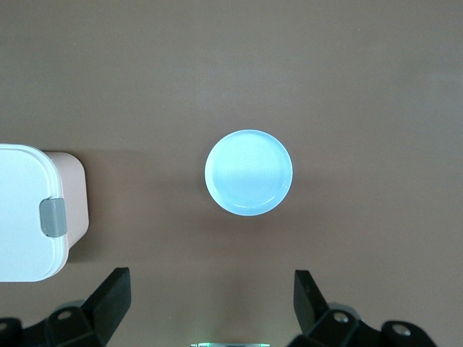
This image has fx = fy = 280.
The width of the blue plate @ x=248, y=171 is 18.4 cm.
